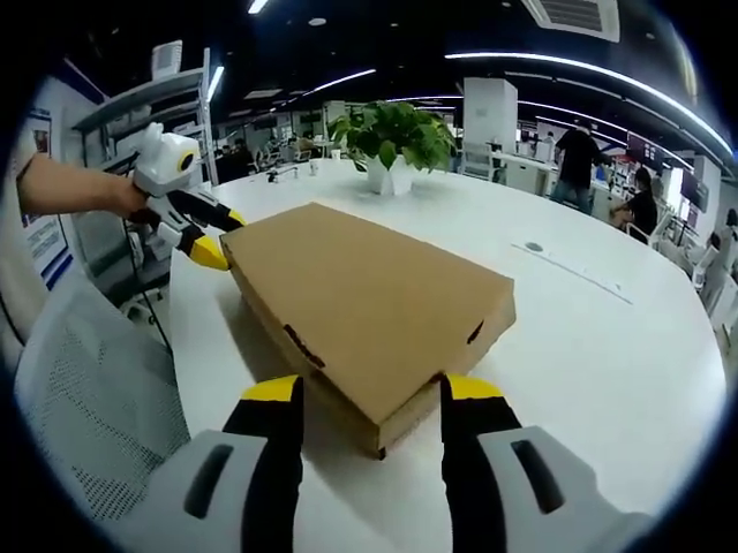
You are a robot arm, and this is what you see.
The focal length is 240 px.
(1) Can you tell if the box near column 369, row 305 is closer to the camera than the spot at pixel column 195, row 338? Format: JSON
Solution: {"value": true}
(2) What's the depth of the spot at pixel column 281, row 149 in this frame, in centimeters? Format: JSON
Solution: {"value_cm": 532.6}
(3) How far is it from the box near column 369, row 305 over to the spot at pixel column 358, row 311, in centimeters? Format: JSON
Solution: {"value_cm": 0.8}
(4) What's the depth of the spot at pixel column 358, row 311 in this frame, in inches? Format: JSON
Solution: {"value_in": 5.5}
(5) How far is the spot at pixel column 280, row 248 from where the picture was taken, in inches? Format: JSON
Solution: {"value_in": 8.5}
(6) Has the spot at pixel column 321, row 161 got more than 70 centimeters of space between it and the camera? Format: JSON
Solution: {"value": true}
